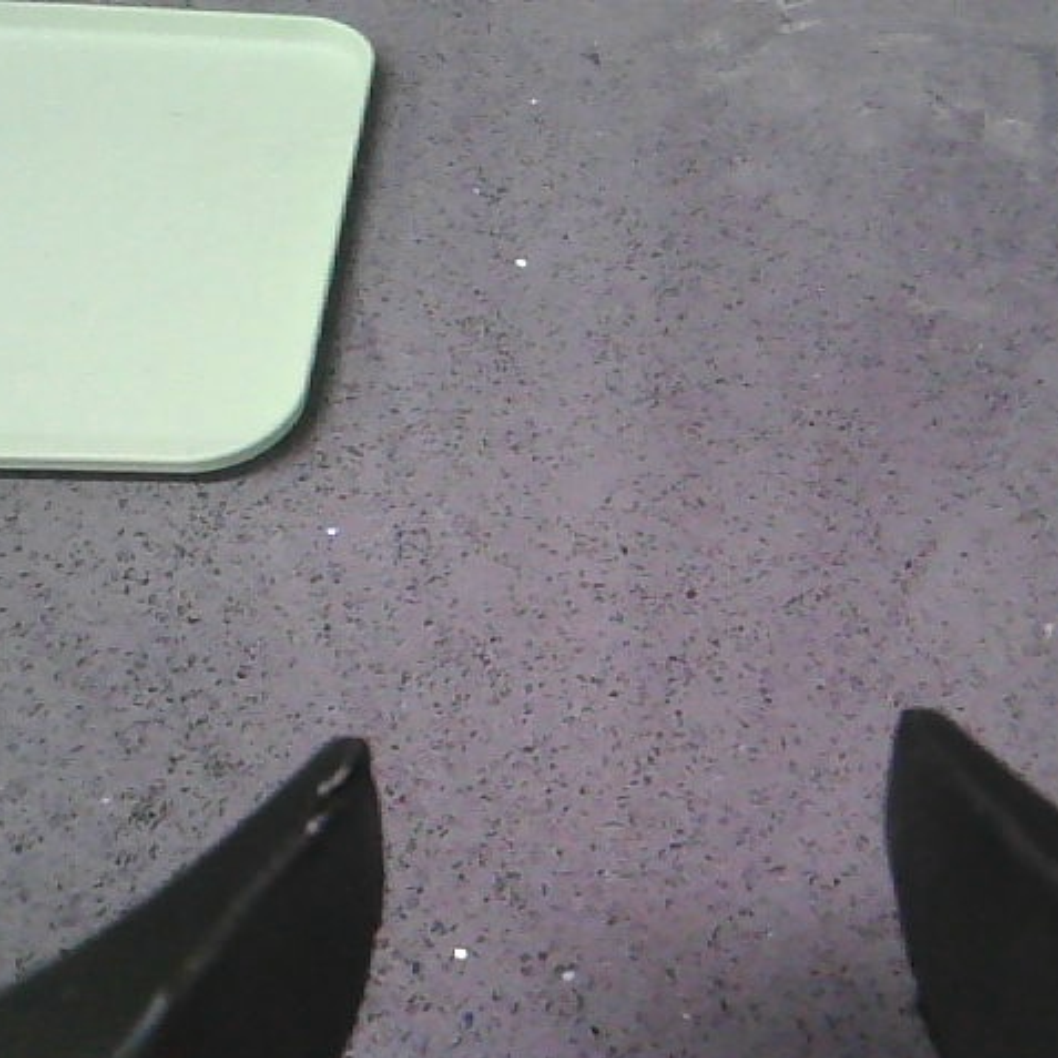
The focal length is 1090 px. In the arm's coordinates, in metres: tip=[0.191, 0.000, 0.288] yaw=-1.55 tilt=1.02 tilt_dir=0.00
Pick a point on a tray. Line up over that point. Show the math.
Tray: at (134, 167)
Going straight down, the gripper lands: below the image
Error right in the image: about -0.200 m
Error up in the image: about 0.345 m
Image right, in the arm's axes = (cos(yaw), sin(yaw)) = (cos(-1.55), sin(-1.55)) = (0.021, -1.000)
Image up, in the arm's axes = (-sin(yaw), cos(yaw)) = (1.000, 0.021)
Move = error right * image right + error up * image up = -0.200 * (0.021, -1.000) + 0.345 * (1.000, 0.021) = (0.341, 0.207) m
Goal = tip + move = (0.191, 0.000) + (0.341, 0.207) = (0.532, 0.207) m
Distance to move = sqrt(0.341^2 + 0.207^2) = 0.399 m
Lined up before the move (within 0.02 m)? 0.399 >= 0.02, so no
